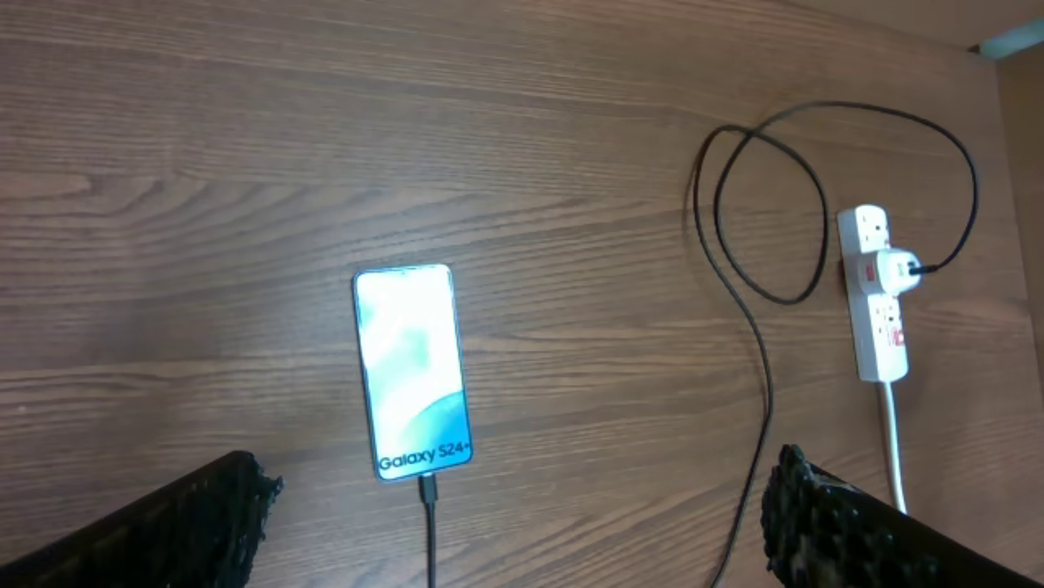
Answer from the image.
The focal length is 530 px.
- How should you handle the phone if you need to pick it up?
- Grip its edges gently, minding the cable.
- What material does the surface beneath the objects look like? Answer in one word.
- Wood
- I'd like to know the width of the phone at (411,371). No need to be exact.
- 7 cm
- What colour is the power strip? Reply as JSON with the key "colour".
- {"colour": "white"}
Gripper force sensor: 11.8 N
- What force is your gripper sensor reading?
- 11.8 N
